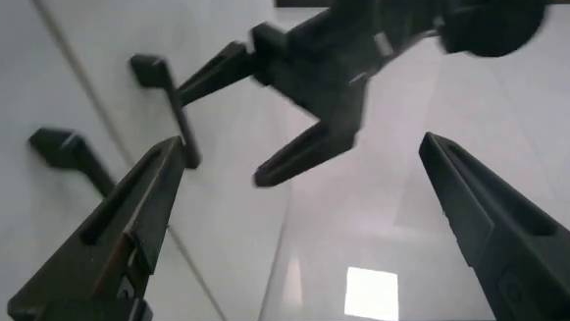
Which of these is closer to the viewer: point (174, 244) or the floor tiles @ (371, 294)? Point (174, 244).
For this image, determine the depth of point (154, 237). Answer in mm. 95mm.
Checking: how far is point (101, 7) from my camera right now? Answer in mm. 191mm.
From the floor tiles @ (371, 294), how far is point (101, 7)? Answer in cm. 74.7cm.
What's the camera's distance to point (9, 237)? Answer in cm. 15.2cm.
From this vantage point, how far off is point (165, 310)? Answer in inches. 11.9in.
